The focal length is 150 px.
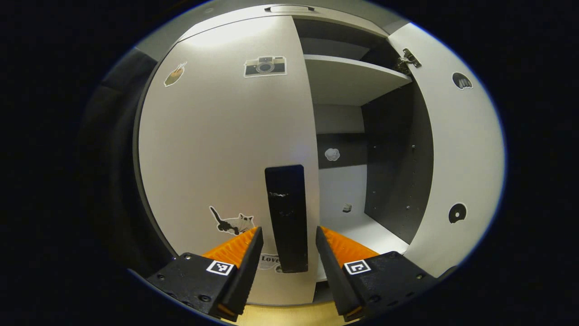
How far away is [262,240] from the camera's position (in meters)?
0.135

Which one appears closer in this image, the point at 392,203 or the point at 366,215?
the point at 392,203

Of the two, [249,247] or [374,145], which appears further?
[374,145]

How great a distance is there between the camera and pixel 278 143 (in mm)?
139

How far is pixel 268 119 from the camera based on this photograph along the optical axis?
0.445 ft

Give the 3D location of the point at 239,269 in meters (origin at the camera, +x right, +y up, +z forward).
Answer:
(-0.031, -0.073, 0.063)

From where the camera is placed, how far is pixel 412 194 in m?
0.241

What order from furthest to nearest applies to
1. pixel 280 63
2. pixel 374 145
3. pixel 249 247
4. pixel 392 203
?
1. pixel 374 145
2. pixel 392 203
3. pixel 280 63
4. pixel 249 247

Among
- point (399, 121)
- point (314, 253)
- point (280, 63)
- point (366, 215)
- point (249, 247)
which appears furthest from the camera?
point (366, 215)

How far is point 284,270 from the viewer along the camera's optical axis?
125 millimetres

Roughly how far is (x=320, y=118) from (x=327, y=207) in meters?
0.346

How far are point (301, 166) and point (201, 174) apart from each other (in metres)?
0.113

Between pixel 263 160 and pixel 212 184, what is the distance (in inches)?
2.59

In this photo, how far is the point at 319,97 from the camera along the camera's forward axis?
1.164 feet

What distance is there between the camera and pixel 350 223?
1.437 feet

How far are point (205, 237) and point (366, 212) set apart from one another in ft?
1.750

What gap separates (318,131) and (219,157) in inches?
14.47

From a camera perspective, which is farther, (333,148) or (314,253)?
(333,148)

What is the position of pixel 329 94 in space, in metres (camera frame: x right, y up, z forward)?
(0.104, 0.212, 0.327)

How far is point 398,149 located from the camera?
0.287 meters

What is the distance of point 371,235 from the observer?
13.19 inches

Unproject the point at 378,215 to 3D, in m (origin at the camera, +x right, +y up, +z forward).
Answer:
(0.298, -0.188, 0.392)

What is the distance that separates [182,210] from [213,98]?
6.57 inches
